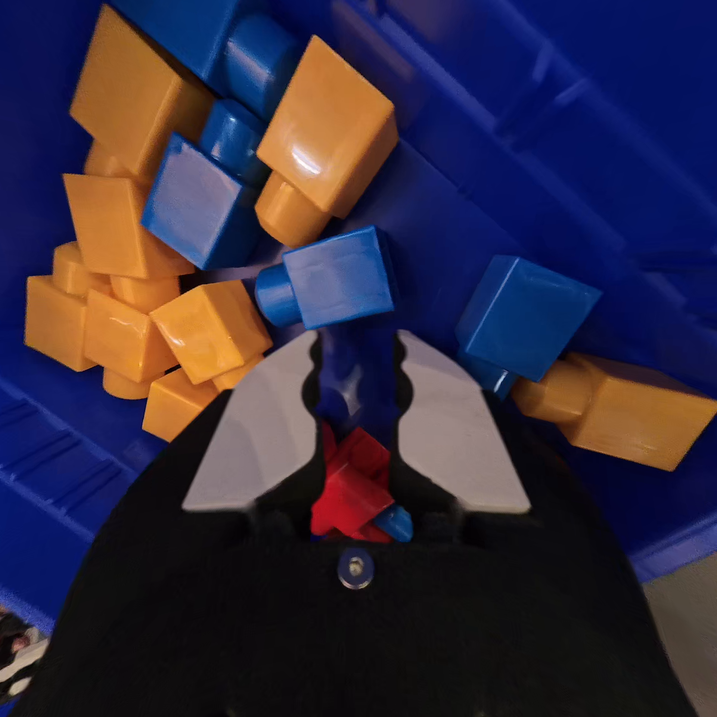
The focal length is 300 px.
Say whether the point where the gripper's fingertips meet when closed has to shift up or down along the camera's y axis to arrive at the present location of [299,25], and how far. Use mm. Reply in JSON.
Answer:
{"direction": "up", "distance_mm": 97}

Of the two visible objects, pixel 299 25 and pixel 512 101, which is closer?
pixel 512 101

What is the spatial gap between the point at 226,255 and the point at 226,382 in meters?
0.06

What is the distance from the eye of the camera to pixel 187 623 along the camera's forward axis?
0.141ft

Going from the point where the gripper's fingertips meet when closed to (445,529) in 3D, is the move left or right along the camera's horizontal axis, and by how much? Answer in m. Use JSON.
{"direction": "right", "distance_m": 0.017}

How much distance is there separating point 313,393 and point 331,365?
0.06 meters

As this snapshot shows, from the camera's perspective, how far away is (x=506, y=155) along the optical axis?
0.268 ft

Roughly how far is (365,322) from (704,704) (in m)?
0.34

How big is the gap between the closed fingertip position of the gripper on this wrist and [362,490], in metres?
0.07

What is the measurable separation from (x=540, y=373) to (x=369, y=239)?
0.256 feet

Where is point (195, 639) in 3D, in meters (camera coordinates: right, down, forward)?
(-0.022, 0.039, 0.041)

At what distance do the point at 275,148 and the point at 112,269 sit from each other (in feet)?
0.29

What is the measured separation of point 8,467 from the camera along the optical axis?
119mm

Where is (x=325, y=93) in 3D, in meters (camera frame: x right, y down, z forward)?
(-0.010, -0.083, 0.094)

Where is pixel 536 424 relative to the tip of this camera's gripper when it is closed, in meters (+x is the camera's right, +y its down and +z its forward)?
(0.091, 0.044, 0.010)

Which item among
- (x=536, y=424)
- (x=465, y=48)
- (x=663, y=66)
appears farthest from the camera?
(x=536, y=424)

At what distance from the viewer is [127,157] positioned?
110mm

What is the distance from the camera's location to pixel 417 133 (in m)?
0.11

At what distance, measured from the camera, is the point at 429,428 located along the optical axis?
7.9cm

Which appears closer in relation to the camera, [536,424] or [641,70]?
[641,70]

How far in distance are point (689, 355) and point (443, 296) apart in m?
0.08

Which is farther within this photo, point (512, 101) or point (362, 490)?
point (362, 490)

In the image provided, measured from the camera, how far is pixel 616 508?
126mm

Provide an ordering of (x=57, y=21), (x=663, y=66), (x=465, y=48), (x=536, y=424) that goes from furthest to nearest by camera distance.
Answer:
(x=536, y=424) → (x=57, y=21) → (x=465, y=48) → (x=663, y=66)

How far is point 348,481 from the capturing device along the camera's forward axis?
5.72 inches

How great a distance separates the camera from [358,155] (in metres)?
0.10

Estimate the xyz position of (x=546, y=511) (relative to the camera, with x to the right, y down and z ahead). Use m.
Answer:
(0.038, 0.031, 0.061)
